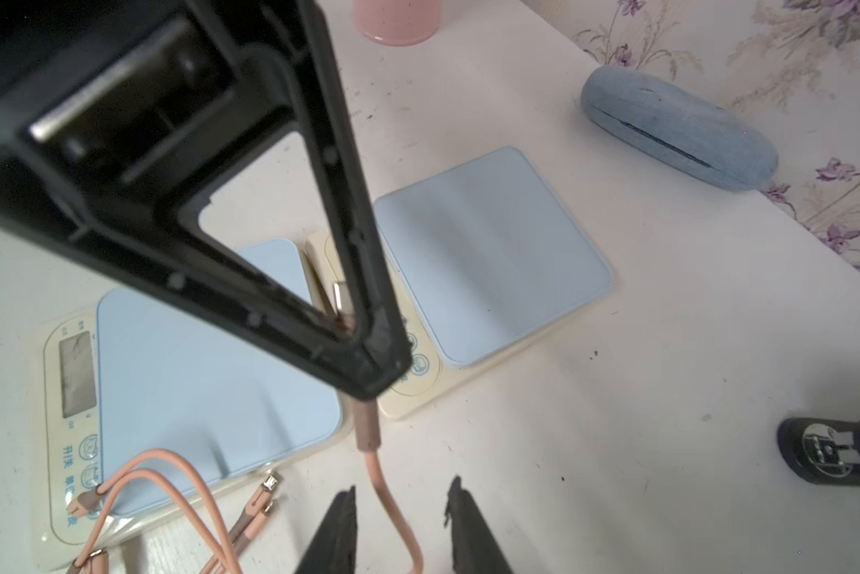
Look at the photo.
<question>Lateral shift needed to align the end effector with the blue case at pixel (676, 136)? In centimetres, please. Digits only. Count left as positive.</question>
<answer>-21.9</answer>
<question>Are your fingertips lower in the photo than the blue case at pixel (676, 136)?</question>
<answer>yes</answer>
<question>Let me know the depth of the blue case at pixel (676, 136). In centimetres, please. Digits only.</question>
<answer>29.6</answer>
